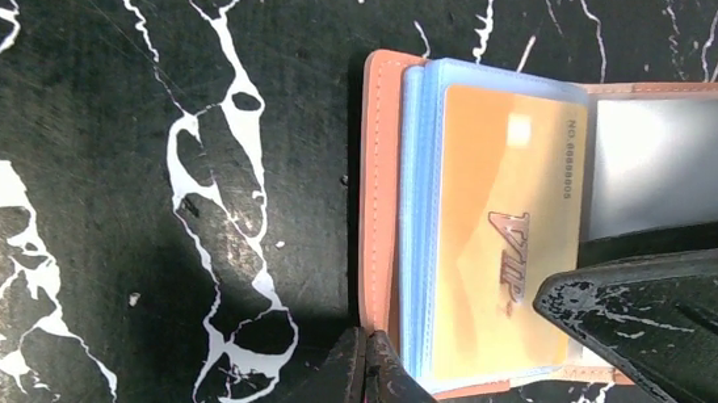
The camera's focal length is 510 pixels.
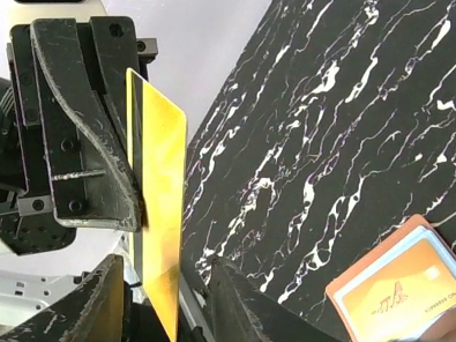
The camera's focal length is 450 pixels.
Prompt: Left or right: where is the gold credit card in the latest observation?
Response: right

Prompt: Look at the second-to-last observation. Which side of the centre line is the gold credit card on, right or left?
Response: right

